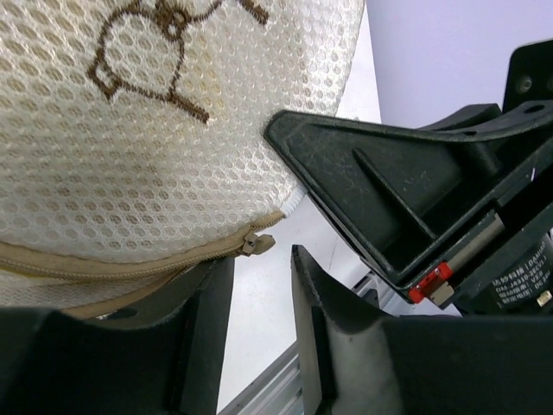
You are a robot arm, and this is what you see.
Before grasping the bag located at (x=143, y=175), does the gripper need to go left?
Yep
